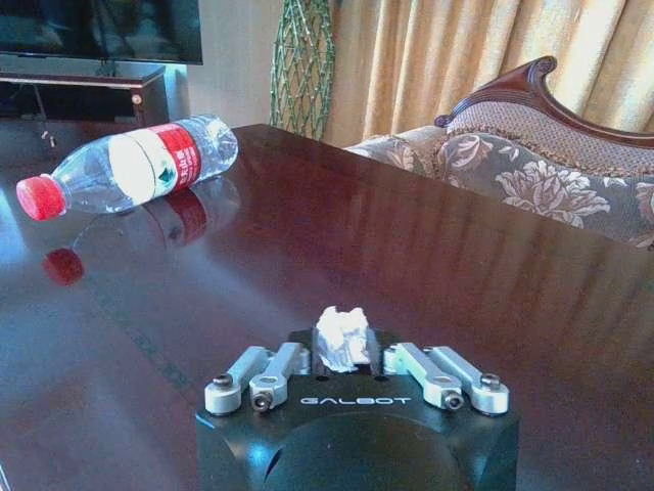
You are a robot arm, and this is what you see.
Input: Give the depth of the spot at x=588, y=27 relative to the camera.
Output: about 1.63 m
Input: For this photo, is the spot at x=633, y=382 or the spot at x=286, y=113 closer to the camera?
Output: the spot at x=633, y=382
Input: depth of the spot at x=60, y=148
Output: about 2.04 m
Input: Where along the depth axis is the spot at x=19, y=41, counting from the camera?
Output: about 1.87 m
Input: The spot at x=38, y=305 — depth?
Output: about 0.25 m
